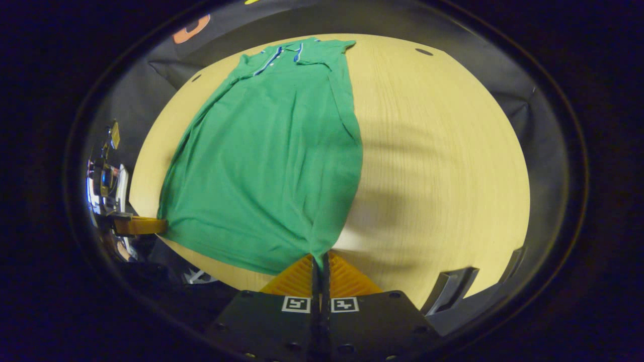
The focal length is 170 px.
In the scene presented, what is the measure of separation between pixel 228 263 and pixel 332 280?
5.58 inches

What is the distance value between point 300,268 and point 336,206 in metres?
0.070

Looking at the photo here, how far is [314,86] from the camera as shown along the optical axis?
199mm

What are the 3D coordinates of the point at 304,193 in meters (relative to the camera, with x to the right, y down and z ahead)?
(-0.018, 0.009, 0.154)

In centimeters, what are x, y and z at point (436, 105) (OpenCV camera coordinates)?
(16.7, -13.2, 16.4)

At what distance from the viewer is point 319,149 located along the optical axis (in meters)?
0.165

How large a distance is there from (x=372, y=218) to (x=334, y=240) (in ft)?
0.136

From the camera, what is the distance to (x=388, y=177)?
0.493 ft

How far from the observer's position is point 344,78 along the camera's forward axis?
19.6 centimetres

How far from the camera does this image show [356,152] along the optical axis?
0.160 m

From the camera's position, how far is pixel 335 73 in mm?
203

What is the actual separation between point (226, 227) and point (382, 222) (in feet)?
0.550

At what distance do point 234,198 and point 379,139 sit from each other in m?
0.178

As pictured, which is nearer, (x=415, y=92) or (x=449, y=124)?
(x=449, y=124)

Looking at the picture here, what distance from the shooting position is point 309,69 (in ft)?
0.710

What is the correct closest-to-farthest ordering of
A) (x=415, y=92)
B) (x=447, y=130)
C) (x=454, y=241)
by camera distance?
1. (x=454, y=241)
2. (x=447, y=130)
3. (x=415, y=92)

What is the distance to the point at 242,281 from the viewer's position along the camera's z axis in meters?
0.148

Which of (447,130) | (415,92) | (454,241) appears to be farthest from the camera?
(415,92)

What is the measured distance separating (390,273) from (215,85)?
1.780ft

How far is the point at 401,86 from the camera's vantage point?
18.1cm

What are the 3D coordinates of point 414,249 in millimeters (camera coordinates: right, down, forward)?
(89, 70, 128)

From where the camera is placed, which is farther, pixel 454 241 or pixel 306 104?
pixel 306 104
